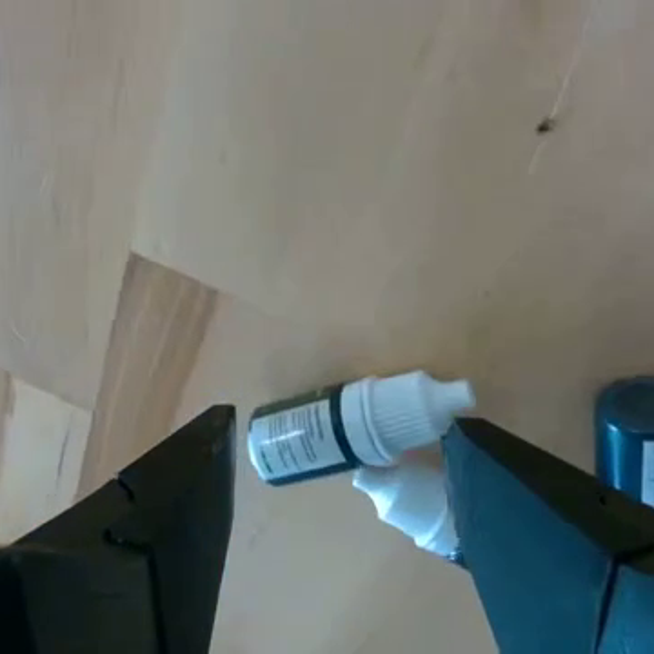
the white cap located at (x=398, y=409) camera depth: 119mm
the white cap located at (x=398, y=409) in-plane gripper correction: right: 11mm, up: 0mm
